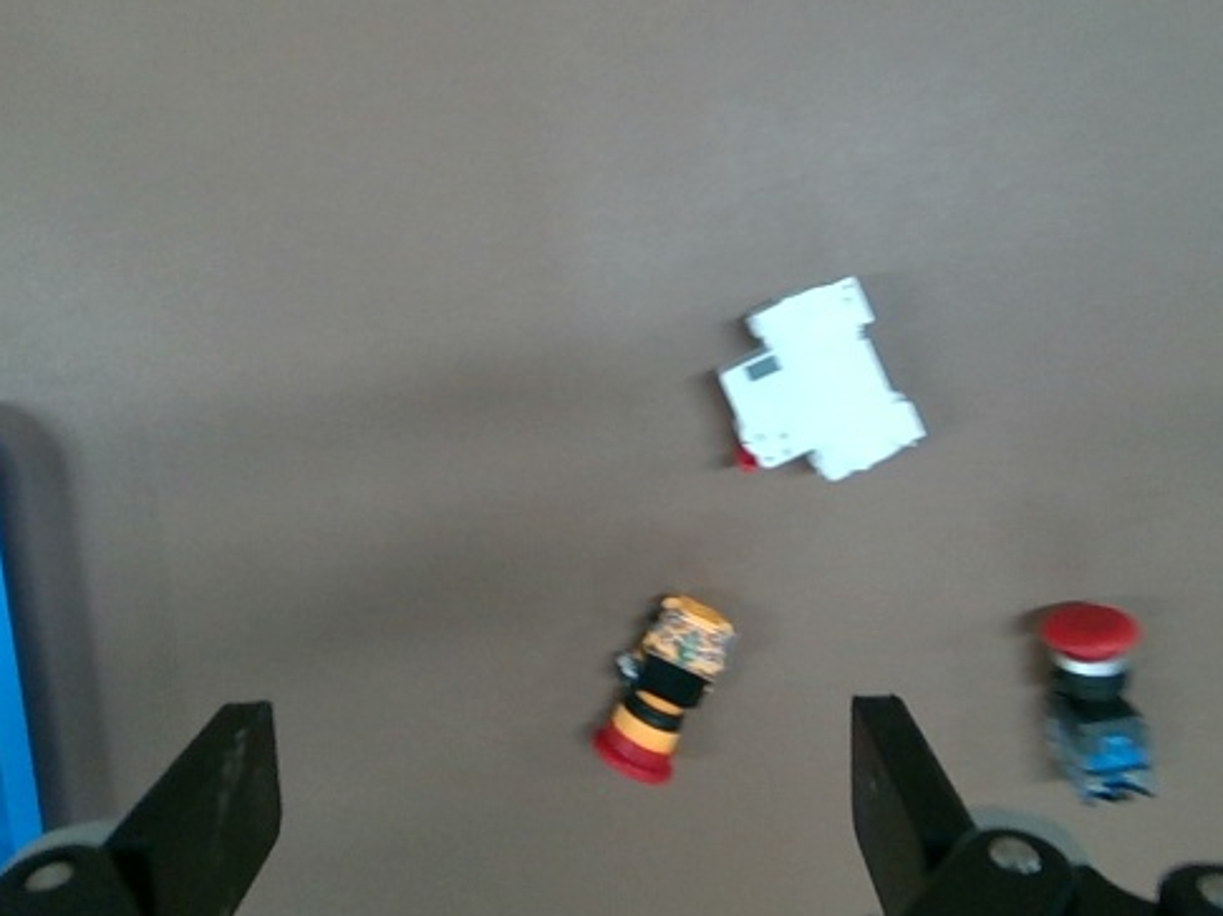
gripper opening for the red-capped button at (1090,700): 3cm
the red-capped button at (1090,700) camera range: 41cm
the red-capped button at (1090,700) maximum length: 8cm
